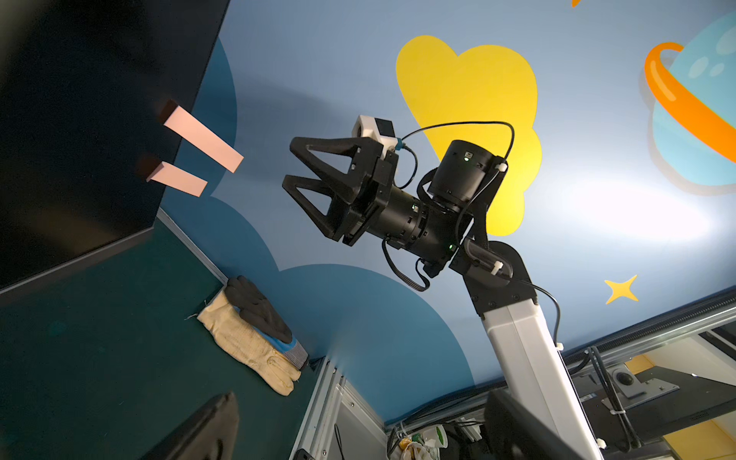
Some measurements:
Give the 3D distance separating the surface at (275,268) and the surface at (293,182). 351 mm
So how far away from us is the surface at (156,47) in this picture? 153 mm
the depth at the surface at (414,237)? 281 mm
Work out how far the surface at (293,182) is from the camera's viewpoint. 296 mm
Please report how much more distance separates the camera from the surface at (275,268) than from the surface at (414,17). 217 mm
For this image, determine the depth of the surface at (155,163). 214 mm
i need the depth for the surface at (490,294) 265 mm
